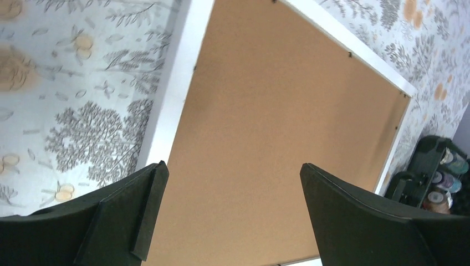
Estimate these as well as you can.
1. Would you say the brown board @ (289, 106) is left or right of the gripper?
I'd say right.
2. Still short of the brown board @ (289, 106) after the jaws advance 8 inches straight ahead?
no
